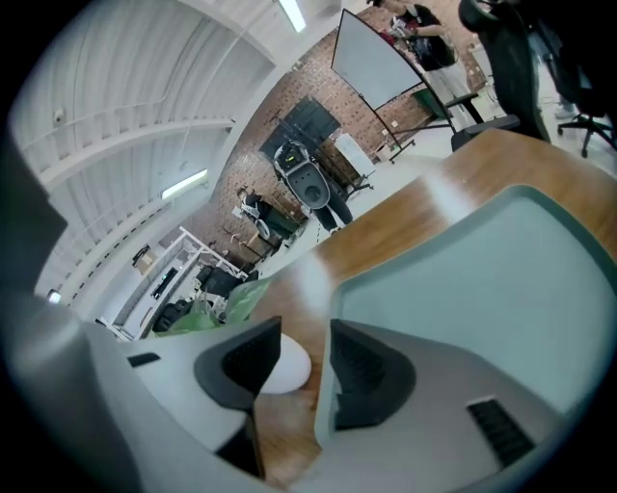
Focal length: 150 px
Need depth of the surface at (x=360, y=121) from the camera. Tell me briefly.
Roughly 2.18m.
From this vantage point, how far off is the surface at (x=327, y=149)? Answer in a sentence.
Its depth is about 2.54m.
What's the camera's distance to the surface at (x=215, y=283)? Tell me briefly.
2.07m, roughly.
What's the distance from my viewpoint to the surface at (x=293, y=251)? Tell me briefly.
About 3.02m from the camera.
what depth is the surface at (x=300, y=264) at
Answer in a sentence.
It's about 0.48m away.
Depth of the surface at (x=356, y=313) from the viewer? Answer in a sentence.
It's 0.21m away.
Need depth of the surface at (x=367, y=177) from the camera. Answer in a sentence.
That's 2.42m.
